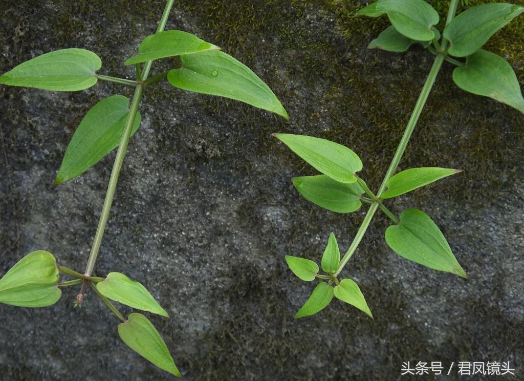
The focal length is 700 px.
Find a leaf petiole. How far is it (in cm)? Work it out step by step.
Location: (117, 80)
Edge pixels: (94, 75), (137, 84)
Span in the image = sqrt((137 - 94)**2 + (84 - 75)**2) = 44 px
Physical span ~ 1.6 cm
Depth = focal length * physical span / span in the image = 700 * 1.6 / 44 = 25.5 cm
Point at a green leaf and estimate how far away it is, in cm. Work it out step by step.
Location: (223, 80)
Edge pixels: (169, 70), (288, 117)
Span in the image = sqrt((288 - 169)**2 + (117 - 70)**2) = 128 px
Physical span ~ 4.3 cm
Depth = focal length * physical span / span in the image = 700 * 4.3 / 128 = 23.5 cm
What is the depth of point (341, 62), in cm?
31.0
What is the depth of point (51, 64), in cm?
24.7
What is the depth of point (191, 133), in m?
0.316
